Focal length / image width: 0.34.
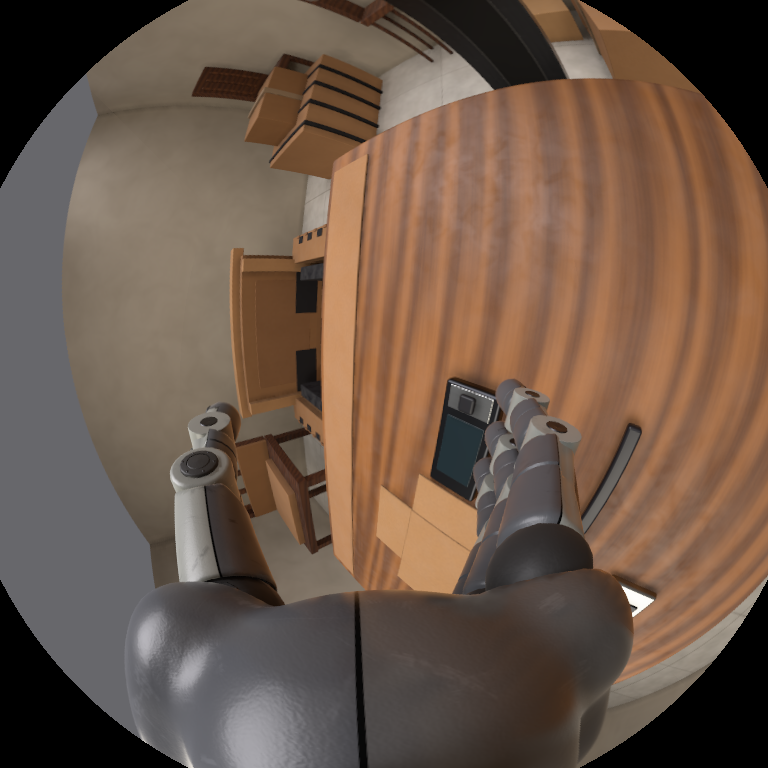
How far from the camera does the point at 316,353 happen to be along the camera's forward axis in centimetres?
205.2

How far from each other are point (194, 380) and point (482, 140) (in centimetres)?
257.7

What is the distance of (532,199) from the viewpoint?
19.9 cm

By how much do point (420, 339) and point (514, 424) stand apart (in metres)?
0.267

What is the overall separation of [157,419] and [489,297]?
107.23 inches

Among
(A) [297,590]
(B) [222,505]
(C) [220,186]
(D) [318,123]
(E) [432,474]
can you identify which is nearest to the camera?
(B) [222,505]

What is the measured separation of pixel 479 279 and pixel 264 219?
8.147ft

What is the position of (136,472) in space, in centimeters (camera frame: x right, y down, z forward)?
(-248.6, 88.9, 165.1)

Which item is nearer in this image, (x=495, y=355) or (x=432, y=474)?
(x=495, y=355)

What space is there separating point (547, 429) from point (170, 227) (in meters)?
2.613

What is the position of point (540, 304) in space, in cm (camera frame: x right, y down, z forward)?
(16.4, -8.3, 22.9)

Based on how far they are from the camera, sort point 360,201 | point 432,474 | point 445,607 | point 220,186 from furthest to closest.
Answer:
point 220,186
point 360,201
point 432,474
point 445,607

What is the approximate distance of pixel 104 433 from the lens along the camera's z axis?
1.363m

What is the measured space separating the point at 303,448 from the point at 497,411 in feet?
10.097

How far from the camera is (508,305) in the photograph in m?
0.257

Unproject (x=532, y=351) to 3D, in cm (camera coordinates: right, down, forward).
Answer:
(16.0, -3.5, 24.7)

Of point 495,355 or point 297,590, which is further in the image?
point 297,590

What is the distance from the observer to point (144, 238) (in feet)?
4.057

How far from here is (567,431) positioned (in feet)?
0.269

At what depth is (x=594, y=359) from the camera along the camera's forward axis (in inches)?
7.69

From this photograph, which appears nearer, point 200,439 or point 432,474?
point 200,439

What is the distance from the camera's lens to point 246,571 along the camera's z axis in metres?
0.050

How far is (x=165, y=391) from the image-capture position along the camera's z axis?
1774 millimetres
